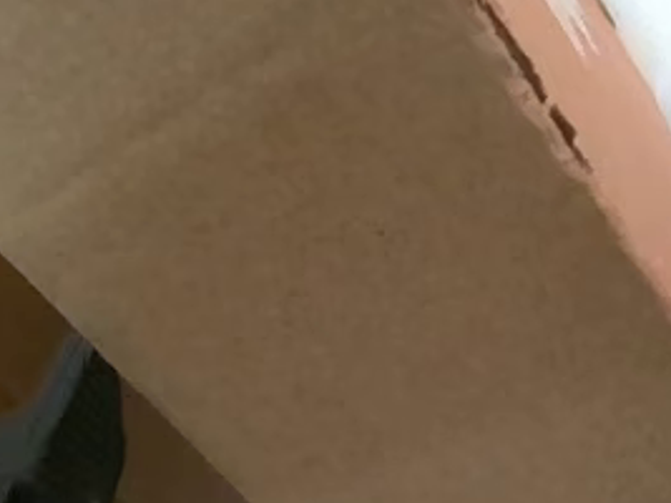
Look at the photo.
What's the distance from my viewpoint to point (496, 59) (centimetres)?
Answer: 10.4
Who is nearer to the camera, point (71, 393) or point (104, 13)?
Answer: point (104, 13)
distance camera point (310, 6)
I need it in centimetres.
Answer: 10.3
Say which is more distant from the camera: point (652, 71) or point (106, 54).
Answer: point (652, 71)
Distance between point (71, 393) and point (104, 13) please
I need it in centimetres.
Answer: 5.5
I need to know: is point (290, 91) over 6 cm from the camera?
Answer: yes
